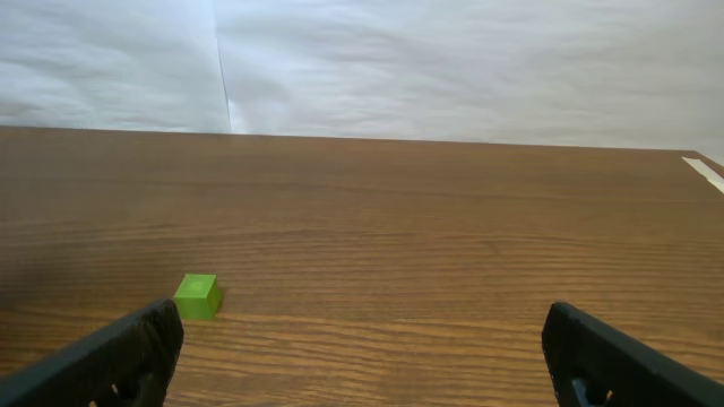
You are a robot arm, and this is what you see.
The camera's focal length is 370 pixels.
Input: Does the green cube located at (197, 296) appear on the left or right relative to the tool tip?
Output: left
Input: Say the depth of the green cube located at (197, 296). Round it. Spell it out.
Output: thirty centimetres
